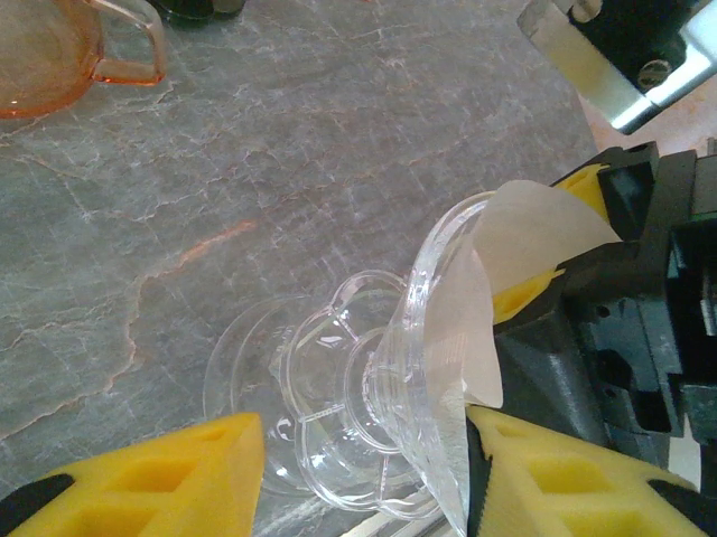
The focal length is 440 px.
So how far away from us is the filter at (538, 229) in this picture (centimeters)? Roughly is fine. Around 13 cm
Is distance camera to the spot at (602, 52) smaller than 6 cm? No
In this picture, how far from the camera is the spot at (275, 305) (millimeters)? Around 267 mm
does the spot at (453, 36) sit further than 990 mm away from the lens No
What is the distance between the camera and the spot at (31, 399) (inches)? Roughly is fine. Around 7 in
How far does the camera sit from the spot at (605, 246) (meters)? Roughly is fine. Around 0.11 m
